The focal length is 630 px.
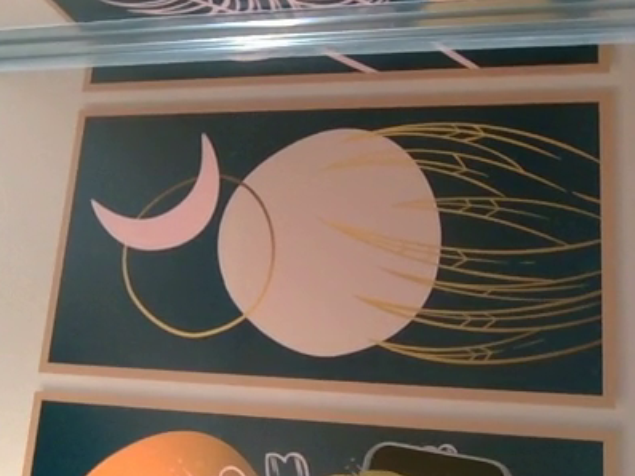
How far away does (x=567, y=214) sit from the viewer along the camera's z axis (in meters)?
0.641

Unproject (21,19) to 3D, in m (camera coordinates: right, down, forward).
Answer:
(-0.365, -0.269, 0.807)

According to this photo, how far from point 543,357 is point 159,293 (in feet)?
1.394

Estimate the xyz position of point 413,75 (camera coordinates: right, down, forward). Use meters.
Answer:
(0.109, -0.183, 0.719)

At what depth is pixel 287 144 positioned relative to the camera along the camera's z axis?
738 millimetres

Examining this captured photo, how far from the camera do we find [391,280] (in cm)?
67.0

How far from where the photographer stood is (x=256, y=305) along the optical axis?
69.9 centimetres

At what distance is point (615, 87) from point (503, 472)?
23.38 inches

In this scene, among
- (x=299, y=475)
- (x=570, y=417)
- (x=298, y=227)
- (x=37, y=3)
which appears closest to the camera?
(x=570, y=417)

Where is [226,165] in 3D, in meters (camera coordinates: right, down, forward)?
(-0.106, -0.084, 0.750)

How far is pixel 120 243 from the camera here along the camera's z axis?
29.79 inches

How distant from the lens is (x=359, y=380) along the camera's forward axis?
65.1 centimetres

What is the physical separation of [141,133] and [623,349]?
23.36 inches

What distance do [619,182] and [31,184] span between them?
0.687 meters

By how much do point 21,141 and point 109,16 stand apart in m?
0.195

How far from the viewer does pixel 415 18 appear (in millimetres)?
710

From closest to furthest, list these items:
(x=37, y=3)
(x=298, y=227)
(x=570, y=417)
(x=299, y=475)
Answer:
1. (x=570, y=417)
2. (x=299, y=475)
3. (x=298, y=227)
4. (x=37, y=3)

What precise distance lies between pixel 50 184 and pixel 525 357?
0.596m

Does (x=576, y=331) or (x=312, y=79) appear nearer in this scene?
(x=576, y=331)

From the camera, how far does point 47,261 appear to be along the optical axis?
2.535 ft

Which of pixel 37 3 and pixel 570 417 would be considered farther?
pixel 37 3

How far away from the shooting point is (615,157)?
64.3 cm

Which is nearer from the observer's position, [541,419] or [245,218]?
[541,419]
